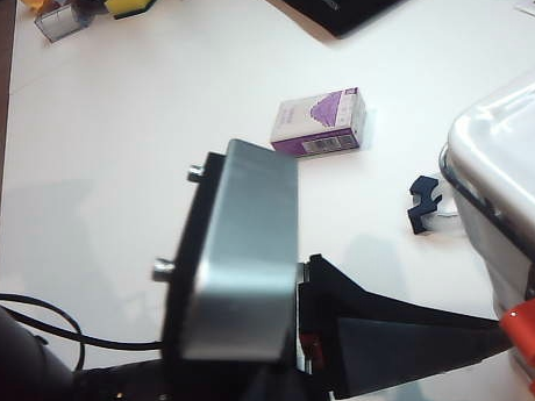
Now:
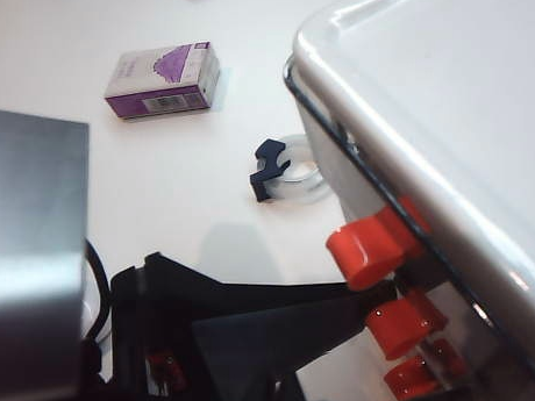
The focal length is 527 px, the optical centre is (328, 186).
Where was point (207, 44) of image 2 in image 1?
[355, 90]
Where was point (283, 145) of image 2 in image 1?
[435, 181]
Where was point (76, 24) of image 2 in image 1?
[234, 76]
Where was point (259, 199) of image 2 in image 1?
[416, 231]
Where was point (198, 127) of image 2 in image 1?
[351, 164]
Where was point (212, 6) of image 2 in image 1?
[353, 52]
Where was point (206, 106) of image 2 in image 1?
[357, 145]
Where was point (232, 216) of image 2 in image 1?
[390, 247]
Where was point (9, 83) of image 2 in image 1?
[184, 130]
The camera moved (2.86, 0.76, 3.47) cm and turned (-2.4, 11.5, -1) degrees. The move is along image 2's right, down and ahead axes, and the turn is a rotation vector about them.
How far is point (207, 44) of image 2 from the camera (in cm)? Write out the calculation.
In image 1: (355, 90)
Lens distortion: small
With the camera's turn undone = (355, 90) rotated by (2.4, -11.5, 1) degrees = (250, 65)
Disparity in x = 250 - 207 = 43 px
Pixels from centre = 250 - 328 = -78 px
Depth = (focal length * move right - pixels from centre * move ahead) / disparity = (527 * 2.86 - (-78) * 3.47) / 43 = (1507.22 - (-270.66)) / 43 = 1777.88 / 43 = 41.3 cm
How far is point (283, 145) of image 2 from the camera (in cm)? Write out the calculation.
In image 1: (435, 181)
Lens distortion: small
With the camera's turn undone = (435, 181) rotated by (2.4, -11.5, 1) degrees = (328, 160)
Disparity in x = 328 - 283 = 45 px
Pixels from centre = 328 - 328 = 0 px
Depth = (focal length * move right - pixels from centre * move ahead) / disparity = (527 * 2.86 - 0 * 3.47) / 45 = (1507.22 - 0) / 45 = 1507.22 / 45 = 33.5 cm
